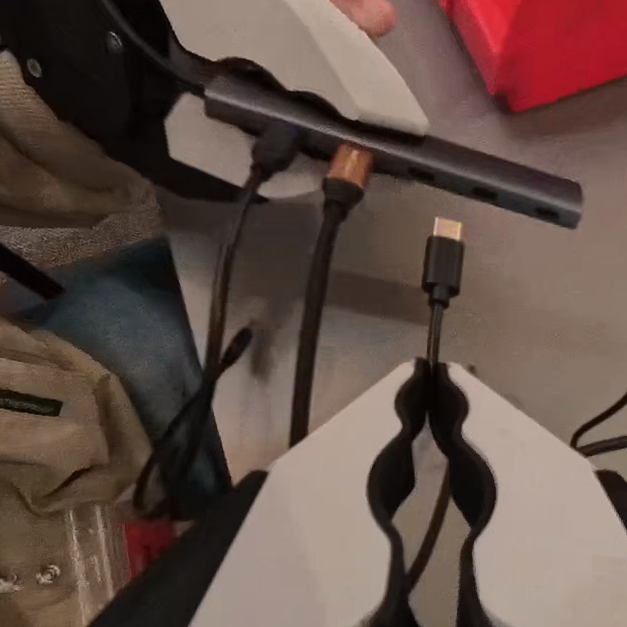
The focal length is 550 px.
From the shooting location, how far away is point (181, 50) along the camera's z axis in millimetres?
209

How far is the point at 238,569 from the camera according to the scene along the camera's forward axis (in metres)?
0.076

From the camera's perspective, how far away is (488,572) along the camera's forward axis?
67 mm

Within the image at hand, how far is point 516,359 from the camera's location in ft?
0.893

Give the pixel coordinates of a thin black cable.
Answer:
[436,329]

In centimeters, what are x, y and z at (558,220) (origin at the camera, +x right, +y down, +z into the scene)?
(8.2, -3.0, 17.6)

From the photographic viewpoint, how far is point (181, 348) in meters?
0.387

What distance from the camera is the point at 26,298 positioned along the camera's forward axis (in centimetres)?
106.3

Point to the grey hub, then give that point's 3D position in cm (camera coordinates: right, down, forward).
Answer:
[463, 171], at (4.9, -4.3, 17.8)

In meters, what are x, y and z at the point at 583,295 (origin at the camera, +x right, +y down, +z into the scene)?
(0.146, -0.010, 0.278)

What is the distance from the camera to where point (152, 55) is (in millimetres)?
219

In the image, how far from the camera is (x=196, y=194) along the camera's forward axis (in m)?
0.236
